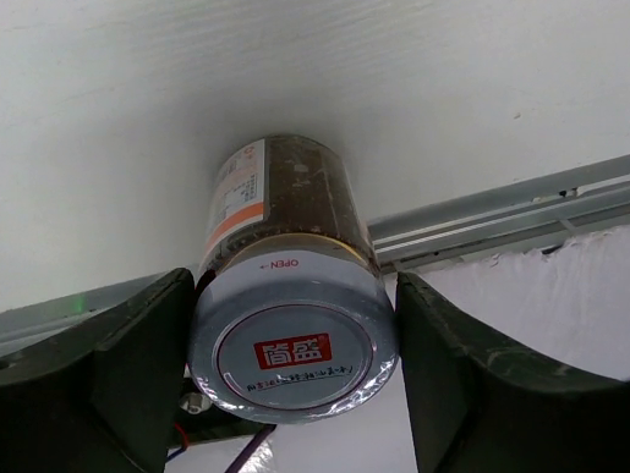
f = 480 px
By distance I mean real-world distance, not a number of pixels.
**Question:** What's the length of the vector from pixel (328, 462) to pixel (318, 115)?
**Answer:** It comes to 0.286 m.

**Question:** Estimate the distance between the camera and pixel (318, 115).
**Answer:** About 0.196 m.

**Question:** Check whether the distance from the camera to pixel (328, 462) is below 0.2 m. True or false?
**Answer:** false

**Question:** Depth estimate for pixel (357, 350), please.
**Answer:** 0.128 m.

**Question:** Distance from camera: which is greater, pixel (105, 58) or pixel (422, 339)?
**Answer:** Pixel (105, 58) is the farther one.

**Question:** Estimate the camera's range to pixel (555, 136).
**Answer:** Around 0.215 m.

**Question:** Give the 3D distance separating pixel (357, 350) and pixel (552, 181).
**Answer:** About 0.158 m, straight-line.

